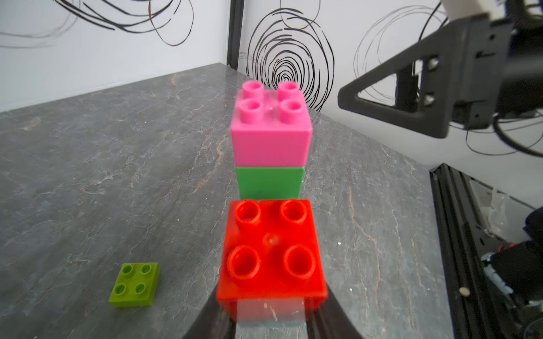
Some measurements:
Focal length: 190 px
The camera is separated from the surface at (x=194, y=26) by 0.53 metres.
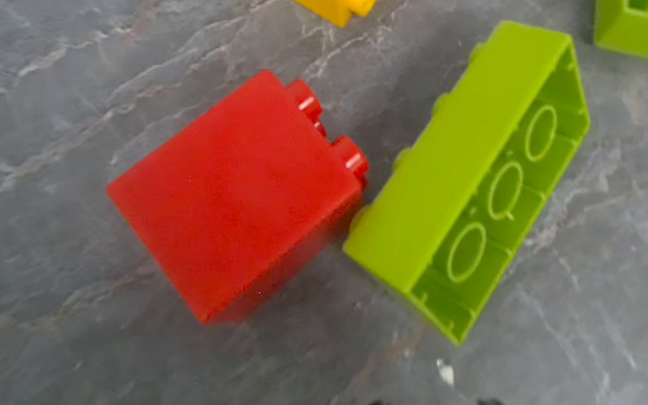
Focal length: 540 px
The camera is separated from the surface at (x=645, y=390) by 0.13 metres.
